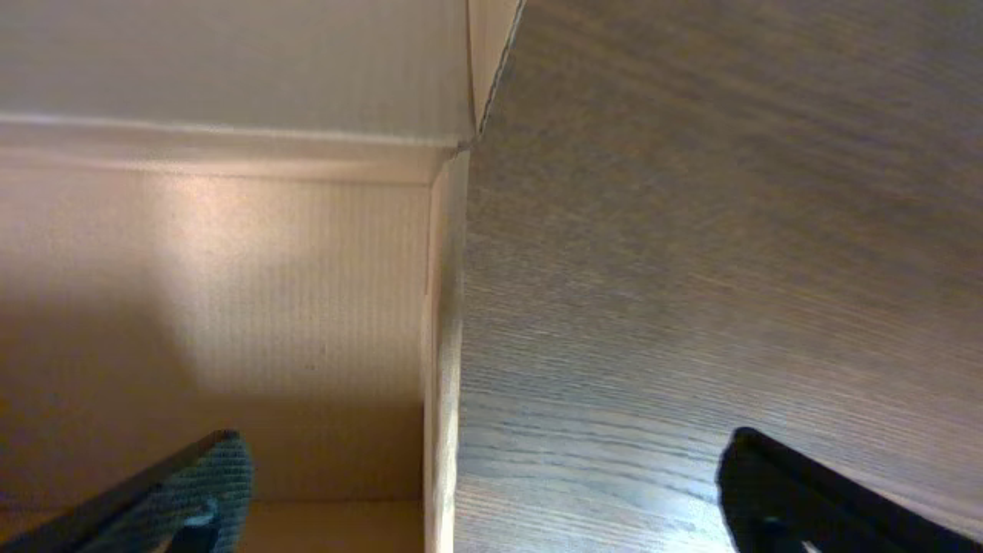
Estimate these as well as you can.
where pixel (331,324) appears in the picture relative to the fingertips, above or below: above
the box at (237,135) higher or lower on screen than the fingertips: higher
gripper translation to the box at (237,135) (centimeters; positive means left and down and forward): +5.2, -5.3, +3.5
